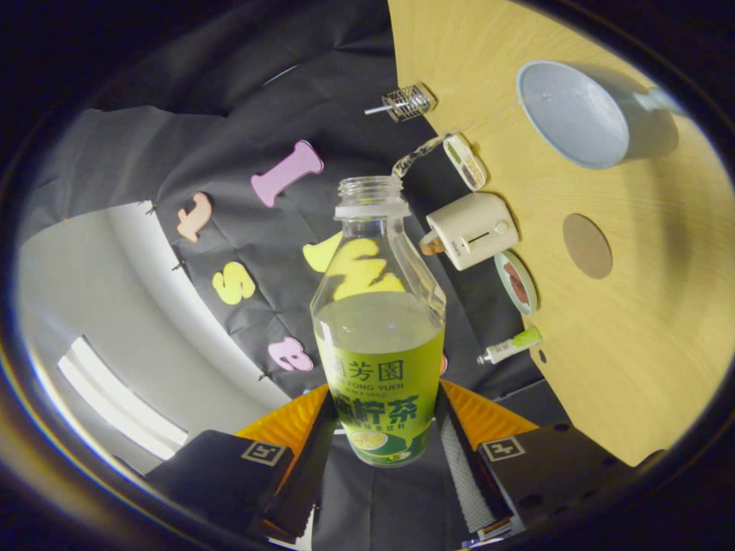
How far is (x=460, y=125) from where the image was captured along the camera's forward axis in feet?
1.454

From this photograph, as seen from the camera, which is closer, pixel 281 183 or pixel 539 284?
pixel 539 284

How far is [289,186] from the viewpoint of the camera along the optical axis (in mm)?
776

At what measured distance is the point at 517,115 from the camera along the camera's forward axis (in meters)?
0.227

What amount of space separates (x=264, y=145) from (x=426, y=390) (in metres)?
0.966

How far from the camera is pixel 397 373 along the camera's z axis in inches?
3.39

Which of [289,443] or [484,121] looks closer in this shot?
[289,443]

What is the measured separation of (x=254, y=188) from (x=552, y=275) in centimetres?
99.0

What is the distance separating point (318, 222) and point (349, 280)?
759mm

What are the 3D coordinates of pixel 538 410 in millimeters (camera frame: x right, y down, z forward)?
(685, 636, 665)

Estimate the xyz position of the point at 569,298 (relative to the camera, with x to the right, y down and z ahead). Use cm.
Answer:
(43.3, 5.6, 39.7)

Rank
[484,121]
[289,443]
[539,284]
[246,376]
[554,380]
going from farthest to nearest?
[246,376] > [554,380] > [539,284] > [484,121] > [289,443]

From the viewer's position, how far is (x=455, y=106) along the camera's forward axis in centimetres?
39.7

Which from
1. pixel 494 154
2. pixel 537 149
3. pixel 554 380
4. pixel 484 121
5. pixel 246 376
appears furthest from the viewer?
pixel 246 376

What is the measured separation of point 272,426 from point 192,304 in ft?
4.630

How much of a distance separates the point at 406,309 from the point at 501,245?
546 mm

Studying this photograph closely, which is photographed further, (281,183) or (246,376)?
(246,376)

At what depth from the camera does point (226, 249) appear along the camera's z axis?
0.922 m

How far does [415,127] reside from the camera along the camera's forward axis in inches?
24.23

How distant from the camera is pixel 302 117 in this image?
659mm

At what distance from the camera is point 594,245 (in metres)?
0.229

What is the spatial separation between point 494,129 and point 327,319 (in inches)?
19.02

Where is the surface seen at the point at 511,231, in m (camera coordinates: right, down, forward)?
(0.340, -0.123, 0.506)
